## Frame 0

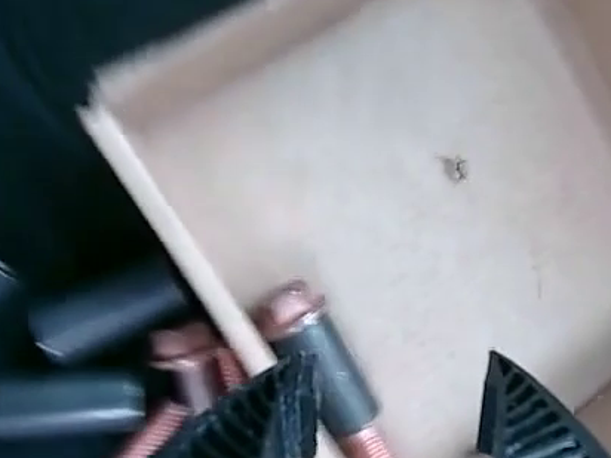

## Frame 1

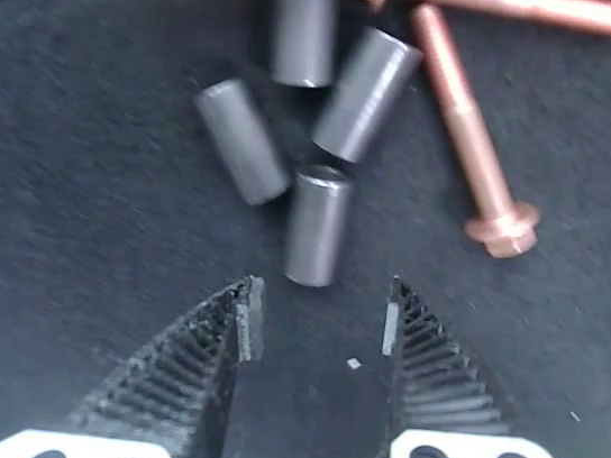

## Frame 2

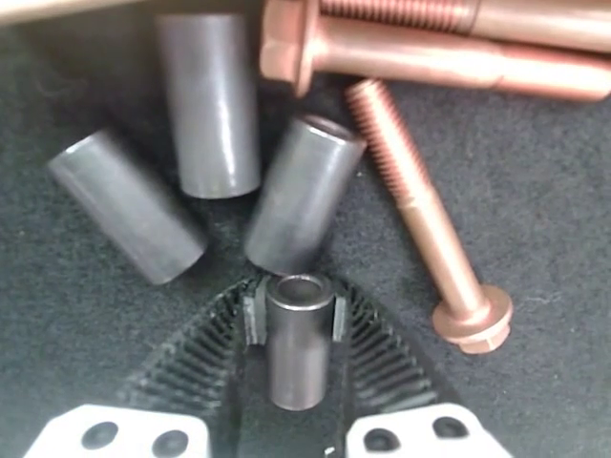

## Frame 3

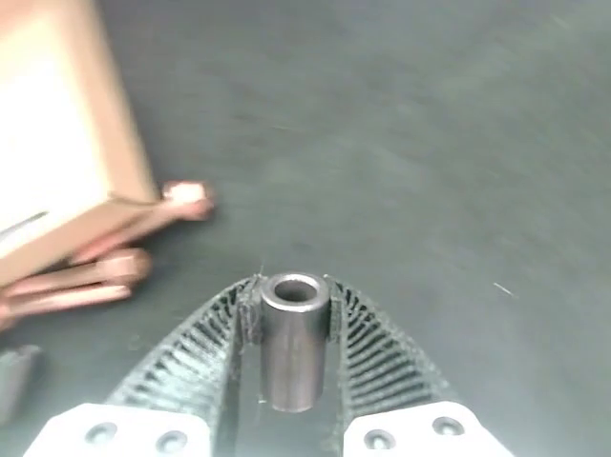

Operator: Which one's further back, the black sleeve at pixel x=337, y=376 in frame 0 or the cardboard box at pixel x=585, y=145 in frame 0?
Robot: The cardboard box.
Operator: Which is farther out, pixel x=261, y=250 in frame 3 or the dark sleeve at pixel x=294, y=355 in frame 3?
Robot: Pixel x=261, y=250 in frame 3 is farther.
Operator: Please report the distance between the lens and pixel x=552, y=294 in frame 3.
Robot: 18 cm.
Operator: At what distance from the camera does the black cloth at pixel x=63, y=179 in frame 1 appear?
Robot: The black cloth at pixel x=63, y=179 in frame 1 sits about 18 cm away.
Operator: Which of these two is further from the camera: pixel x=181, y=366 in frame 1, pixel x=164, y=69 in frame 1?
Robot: Pixel x=164, y=69 in frame 1.
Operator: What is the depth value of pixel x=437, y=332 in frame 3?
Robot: It's roughly 19 cm from the lens.
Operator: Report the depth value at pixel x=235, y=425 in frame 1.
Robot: 22 cm or so.
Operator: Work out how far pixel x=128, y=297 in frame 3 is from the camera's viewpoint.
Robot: It's 22 cm away.
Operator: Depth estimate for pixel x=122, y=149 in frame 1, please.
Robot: About 17 cm from the camera.
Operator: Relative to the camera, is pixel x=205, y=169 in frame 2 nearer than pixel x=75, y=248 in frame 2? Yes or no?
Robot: Yes
